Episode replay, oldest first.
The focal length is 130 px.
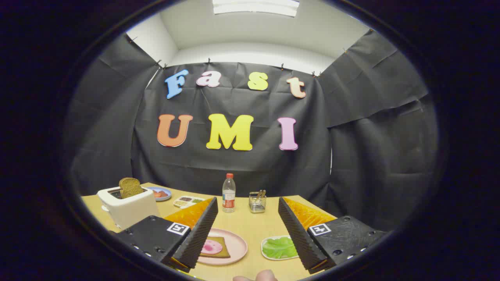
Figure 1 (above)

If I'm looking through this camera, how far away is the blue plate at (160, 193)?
20.8 inches

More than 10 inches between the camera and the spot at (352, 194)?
yes

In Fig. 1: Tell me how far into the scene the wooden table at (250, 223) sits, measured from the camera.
16.5 inches

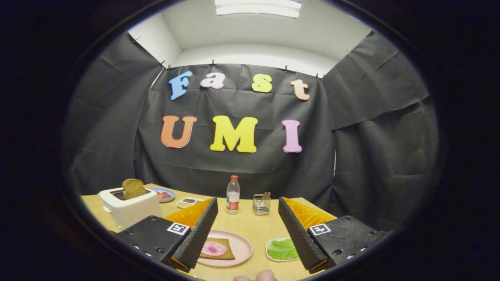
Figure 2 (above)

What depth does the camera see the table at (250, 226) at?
15.6 inches

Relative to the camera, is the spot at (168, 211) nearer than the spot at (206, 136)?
yes

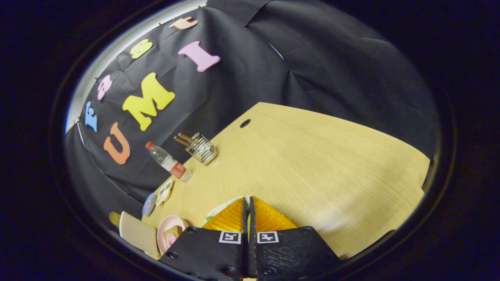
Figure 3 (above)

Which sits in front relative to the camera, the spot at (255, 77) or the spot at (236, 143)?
the spot at (236, 143)

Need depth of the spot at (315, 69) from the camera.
20.0 inches

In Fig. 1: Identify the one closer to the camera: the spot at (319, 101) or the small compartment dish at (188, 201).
the small compartment dish at (188, 201)

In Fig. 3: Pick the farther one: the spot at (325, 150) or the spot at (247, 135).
the spot at (247, 135)

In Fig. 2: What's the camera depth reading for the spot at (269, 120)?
40.4 inches

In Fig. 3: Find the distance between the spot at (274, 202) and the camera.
7.1 inches

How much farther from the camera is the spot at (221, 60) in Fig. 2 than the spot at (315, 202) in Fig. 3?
37.7 inches

